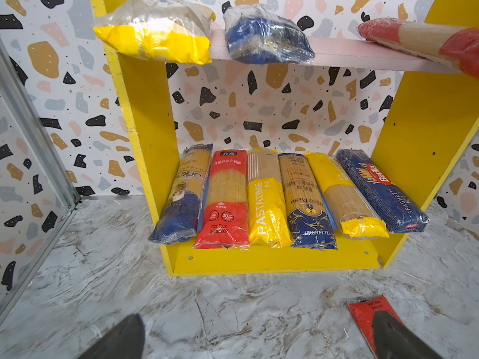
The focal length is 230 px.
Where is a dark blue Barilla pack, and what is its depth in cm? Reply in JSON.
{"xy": [405, 218], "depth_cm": 41.2}
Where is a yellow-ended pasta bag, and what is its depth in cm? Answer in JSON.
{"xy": [159, 29], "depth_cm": 17.4}
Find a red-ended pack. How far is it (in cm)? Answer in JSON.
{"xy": [224, 232], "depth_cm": 36.0}
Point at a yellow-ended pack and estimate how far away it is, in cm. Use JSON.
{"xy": [360, 222], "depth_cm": 40.0}
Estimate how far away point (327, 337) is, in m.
0.423
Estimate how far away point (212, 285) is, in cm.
48.5
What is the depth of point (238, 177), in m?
0.476
